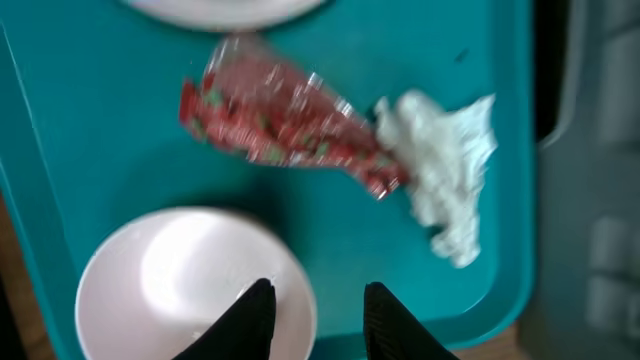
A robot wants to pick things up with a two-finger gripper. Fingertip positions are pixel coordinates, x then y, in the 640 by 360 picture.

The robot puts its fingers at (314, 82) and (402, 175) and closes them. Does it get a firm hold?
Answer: No

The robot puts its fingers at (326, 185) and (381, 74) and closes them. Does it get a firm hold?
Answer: Yes

